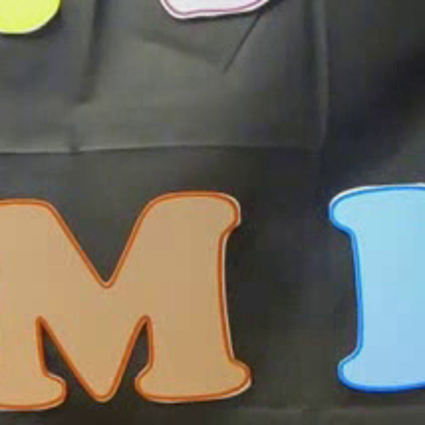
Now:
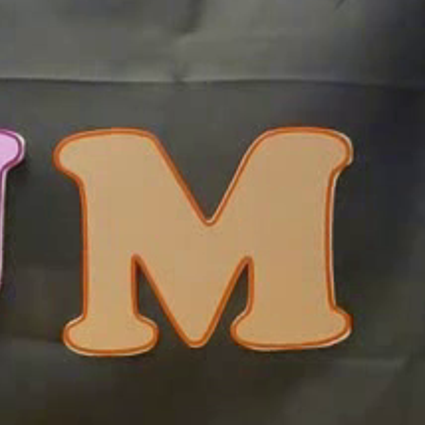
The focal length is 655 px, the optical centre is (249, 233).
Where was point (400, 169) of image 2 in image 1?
[290, 227]
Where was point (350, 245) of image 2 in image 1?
[244, 301]
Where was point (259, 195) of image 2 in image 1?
[152, 258]
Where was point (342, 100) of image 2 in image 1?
[230, 163]
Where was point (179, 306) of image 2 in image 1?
[84, 364]
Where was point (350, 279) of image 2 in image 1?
[246, 333]
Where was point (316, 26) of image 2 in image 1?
[204, 92]
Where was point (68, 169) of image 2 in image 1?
out of view
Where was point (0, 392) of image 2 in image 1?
out of view
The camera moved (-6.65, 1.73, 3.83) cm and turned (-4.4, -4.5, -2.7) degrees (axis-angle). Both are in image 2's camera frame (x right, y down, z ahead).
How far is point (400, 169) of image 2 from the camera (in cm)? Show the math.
In image 1: (290, 227)
Lens distortion: too large to triangulate
Depth by eye ~ 76.2 cm
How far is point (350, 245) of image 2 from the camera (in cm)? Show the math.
In image 1: (244, 301)
Lens distortion: too large to triangulate
Depth by eye ~ 76.5 cm
